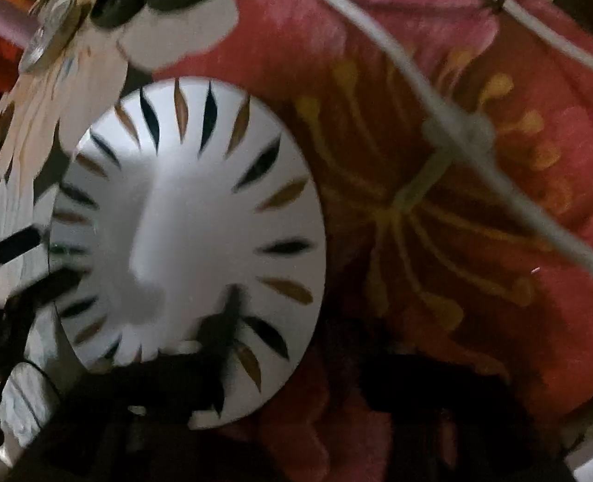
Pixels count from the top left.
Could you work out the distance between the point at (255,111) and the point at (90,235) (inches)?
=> 5.8 inches
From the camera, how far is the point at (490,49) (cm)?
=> 12.6 centimetres
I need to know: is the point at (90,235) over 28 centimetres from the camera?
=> no
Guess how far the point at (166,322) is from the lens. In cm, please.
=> 16.1 centimetres
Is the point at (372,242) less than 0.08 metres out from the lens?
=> no
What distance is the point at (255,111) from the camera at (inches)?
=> 5.3 inches
